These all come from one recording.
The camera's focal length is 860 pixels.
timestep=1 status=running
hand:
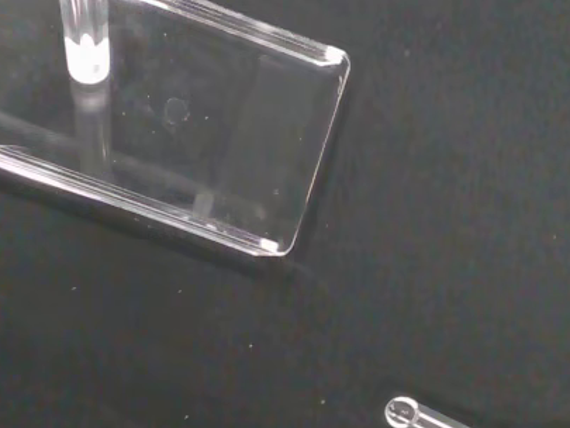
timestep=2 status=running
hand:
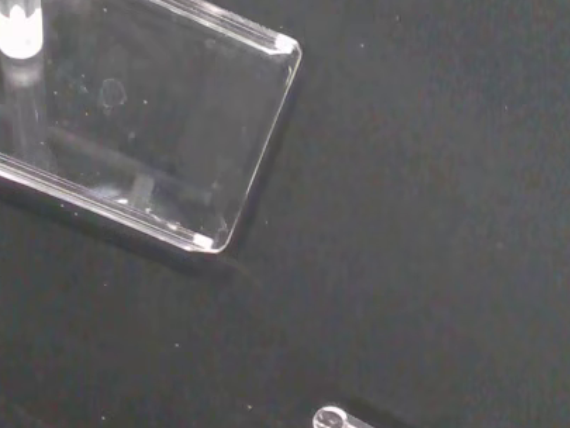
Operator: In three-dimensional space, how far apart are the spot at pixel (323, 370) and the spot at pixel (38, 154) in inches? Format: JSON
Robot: {"estimate_in": 5.1}
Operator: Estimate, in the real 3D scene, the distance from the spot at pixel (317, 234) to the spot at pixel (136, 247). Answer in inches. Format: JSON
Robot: {"estimate_in": 2.7}
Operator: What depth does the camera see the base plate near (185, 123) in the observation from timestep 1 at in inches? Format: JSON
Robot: {"estimate_in": 13.6}
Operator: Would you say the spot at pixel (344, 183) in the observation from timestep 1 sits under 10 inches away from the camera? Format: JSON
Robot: {"estimate": false}
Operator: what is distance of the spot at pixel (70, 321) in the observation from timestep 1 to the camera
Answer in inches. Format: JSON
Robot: {"estimate_in": 12.3}
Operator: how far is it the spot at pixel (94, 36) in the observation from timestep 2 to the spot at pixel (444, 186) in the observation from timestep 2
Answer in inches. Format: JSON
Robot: {"estimate_in": 5.9}
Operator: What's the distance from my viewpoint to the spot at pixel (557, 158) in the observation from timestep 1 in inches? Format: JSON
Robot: {"estimate_in": 14.6}
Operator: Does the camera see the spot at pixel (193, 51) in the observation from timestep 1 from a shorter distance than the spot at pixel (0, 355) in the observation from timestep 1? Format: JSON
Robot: {"estimate": false}
